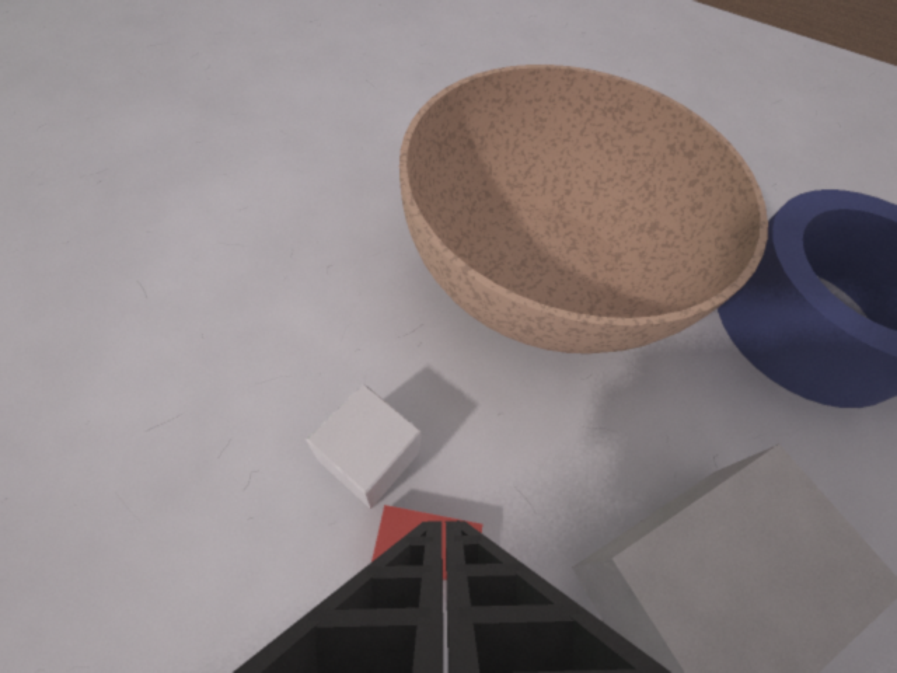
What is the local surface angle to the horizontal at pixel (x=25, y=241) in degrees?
~0 degrees.
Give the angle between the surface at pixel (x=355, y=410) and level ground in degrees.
~0 degrees.
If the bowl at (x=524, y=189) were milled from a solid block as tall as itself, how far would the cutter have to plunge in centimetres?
~6.6 centimetres.
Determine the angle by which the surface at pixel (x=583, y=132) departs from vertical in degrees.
~24 degrees.
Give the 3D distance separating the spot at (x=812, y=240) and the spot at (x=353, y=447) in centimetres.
~27.1 centimetres.
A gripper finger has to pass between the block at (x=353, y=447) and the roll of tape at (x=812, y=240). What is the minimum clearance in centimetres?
~17.8 centimetres.
